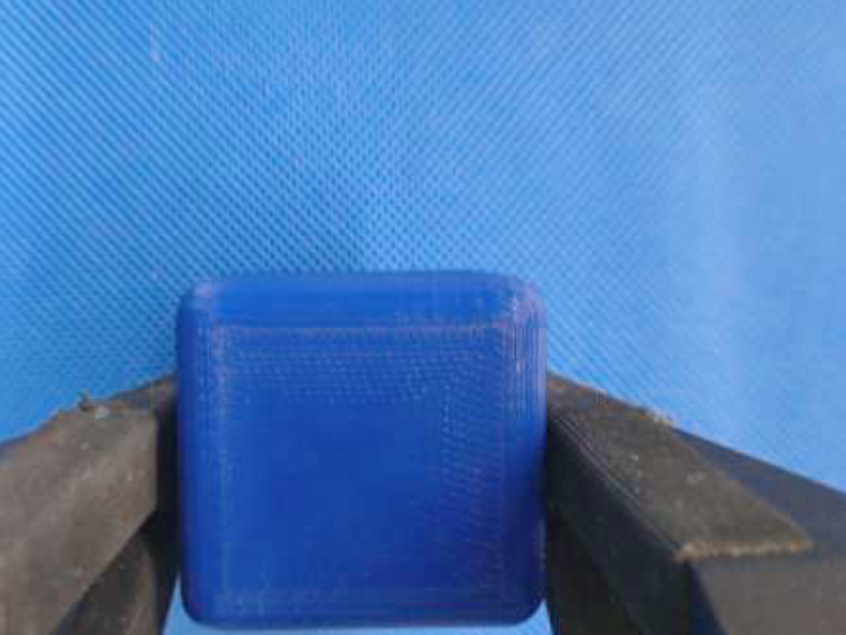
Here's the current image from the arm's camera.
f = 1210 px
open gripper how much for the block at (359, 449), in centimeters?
3.9 centimeters
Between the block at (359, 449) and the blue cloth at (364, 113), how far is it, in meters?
0.069 meters
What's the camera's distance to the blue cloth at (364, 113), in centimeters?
17.9 centimeters
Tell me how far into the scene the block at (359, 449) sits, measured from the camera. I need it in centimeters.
12.8 centimeters
